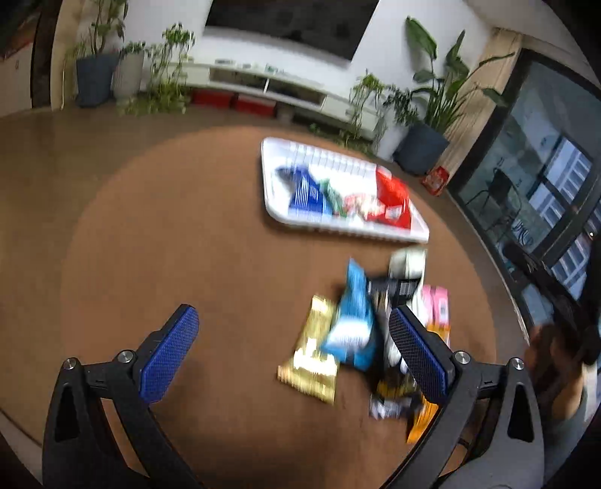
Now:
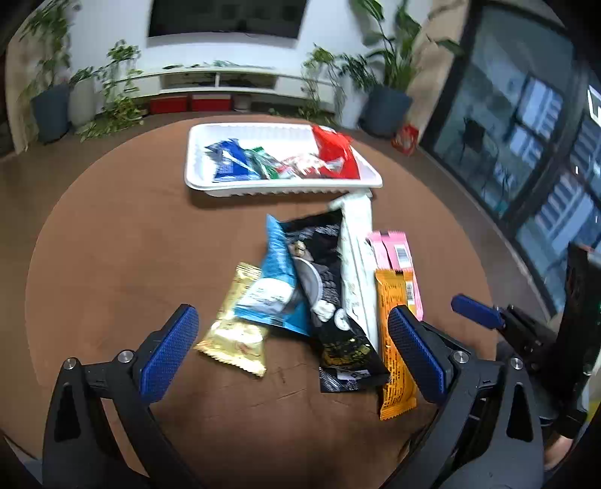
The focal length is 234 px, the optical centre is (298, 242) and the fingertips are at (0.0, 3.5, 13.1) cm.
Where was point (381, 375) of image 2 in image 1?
[417, 405]
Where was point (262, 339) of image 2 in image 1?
[336, 372]
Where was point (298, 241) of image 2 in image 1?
[382, 294]
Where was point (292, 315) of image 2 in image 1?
[365, 353]
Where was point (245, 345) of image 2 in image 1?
[321, 376]
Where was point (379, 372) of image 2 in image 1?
[416, 403]
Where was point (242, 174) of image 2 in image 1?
[314, 207]
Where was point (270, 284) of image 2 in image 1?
[354, 325]
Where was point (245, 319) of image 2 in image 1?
[325, 353]
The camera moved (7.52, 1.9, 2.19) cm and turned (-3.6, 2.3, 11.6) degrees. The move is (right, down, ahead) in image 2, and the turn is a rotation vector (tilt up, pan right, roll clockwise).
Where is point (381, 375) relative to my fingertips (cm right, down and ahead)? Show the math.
Match in image 1: (417, 405)
Lens distortion: too large to triangulate
Estimated depth ≈ 14.8 cm
Right of the camera ≈ 6.3 cm
Down from the camera ≈ 10.1 cm
Offset = (right, down, depth) − fingertips = (6.3, 10.1, 14.8) − (0.0, 3.5, 13.1) = (6.3, 6.6, 1.7) cm
Between the fingers? no
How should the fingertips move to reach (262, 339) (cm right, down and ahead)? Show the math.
Match in image 1: (336, 372)
Lens distortion: too large to triangulate
Estimated depth ≈ 17.7 cm
Right of the camera ≈ -2.9 cm
Down from the camera ≈ 7.8 cm
Offset = (right, down, depth) − fingertips = (-2.9, 7.8, 17.7) − (0.0, 3.5, 13.1) = (-2.9, 4.3, 4.6) cm
Between the fingers? no
